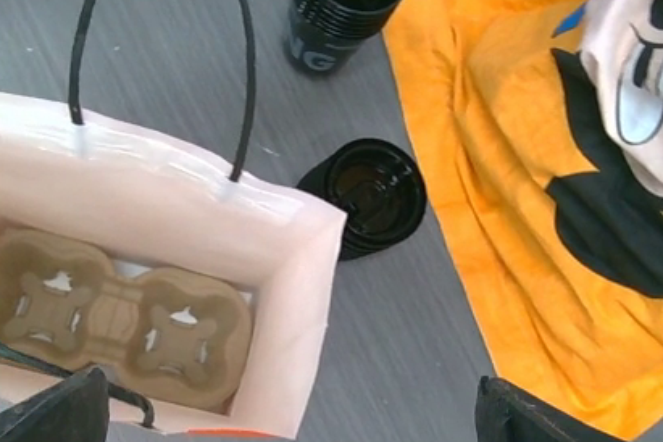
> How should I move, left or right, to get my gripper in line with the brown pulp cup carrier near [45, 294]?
left
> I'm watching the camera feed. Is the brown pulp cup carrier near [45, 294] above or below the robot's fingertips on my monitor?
above
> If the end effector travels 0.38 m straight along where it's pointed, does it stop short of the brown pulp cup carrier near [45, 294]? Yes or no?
no
